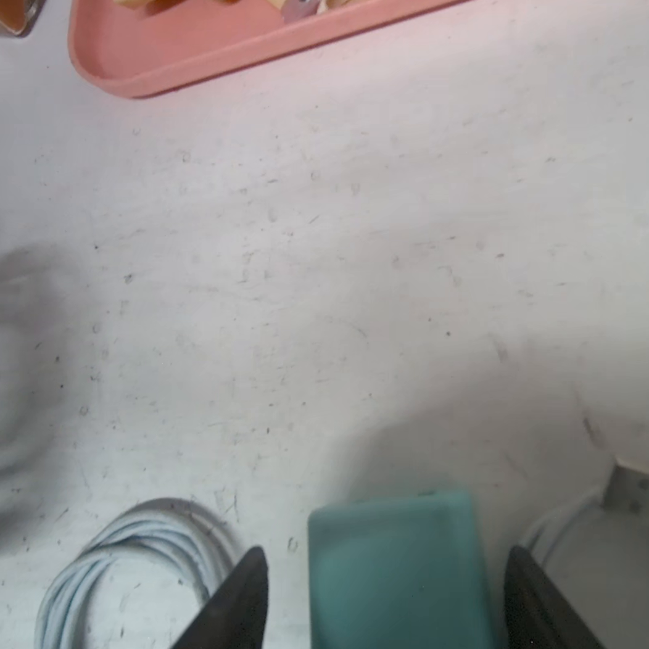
distance, fingertips to the pink tray at pixel (161, 47)	8.2 inches
end effector lateral offset to the teal cube charger at pixel (403, 640)	0.1 inches to the right
